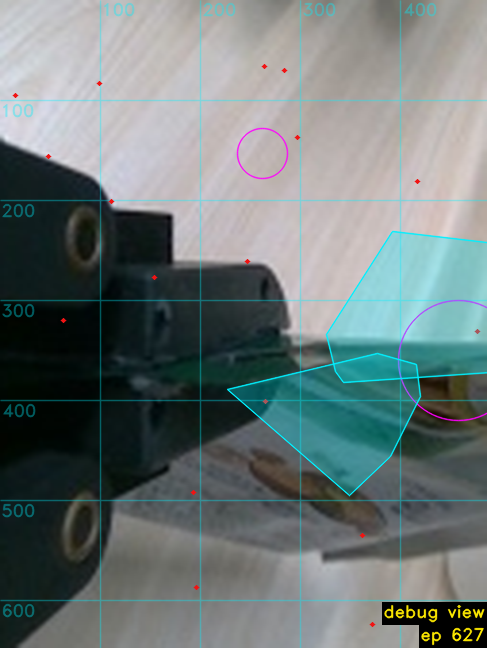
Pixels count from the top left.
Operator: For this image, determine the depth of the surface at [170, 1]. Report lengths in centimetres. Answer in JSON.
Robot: {"result_cm": 32.3}
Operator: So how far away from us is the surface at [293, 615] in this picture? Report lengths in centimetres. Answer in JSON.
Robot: {"result_cm": 25.1}
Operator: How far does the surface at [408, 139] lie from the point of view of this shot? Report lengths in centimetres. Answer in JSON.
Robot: {"result_cm": 32.9}
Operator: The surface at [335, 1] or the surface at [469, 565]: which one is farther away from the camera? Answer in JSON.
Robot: {"result": "surface at [335, 1]"}
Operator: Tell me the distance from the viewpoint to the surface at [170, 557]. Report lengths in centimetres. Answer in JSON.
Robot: {"result_cm": 24.8}
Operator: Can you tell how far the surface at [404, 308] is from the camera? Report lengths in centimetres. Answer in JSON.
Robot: {"result_cm": 30.0}
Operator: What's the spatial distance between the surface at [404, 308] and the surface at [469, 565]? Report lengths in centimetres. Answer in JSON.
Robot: {"result_cm": 9.3}
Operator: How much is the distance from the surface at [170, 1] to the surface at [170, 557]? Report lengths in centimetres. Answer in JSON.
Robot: {"result_cm": 20.9}
